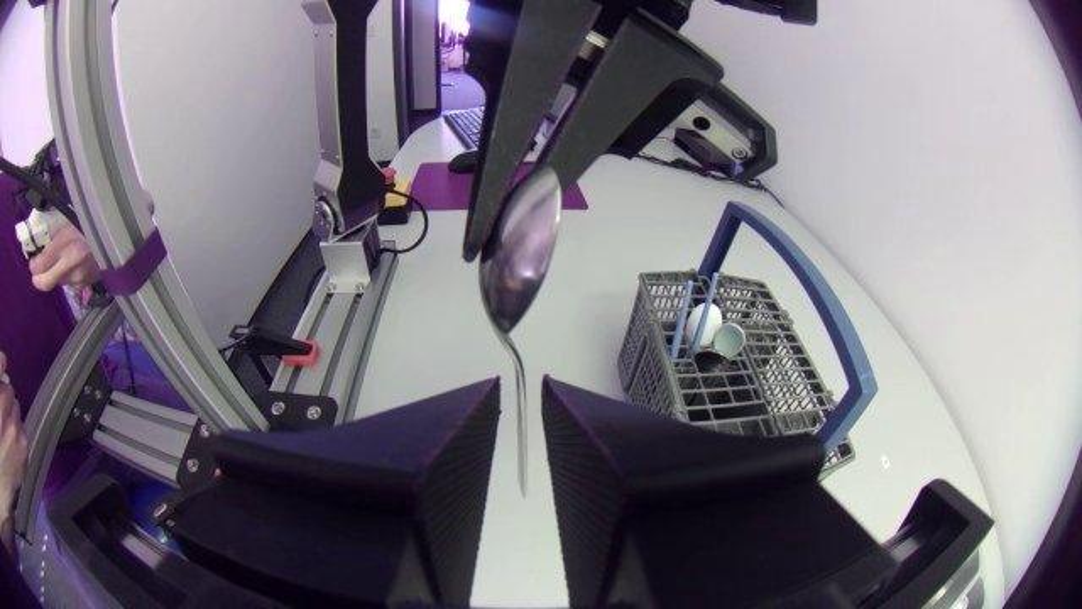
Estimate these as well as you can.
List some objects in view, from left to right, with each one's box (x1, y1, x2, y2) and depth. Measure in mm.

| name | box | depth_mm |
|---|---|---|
| purple mat | [411, 162, 588, 211] | 758 |
| computer keyboard | [443, 107, 484, 151] | 1112 |
| black computer mouse | [448, 151, 478, 174] | 809 |
| gray plastic cutlery basket | [617, 203, 876, 475] | 243 |
| white cup | [685, 303, 724, 348] | 268 |
| white cup | [712, 323, 746, 359] | 256 |

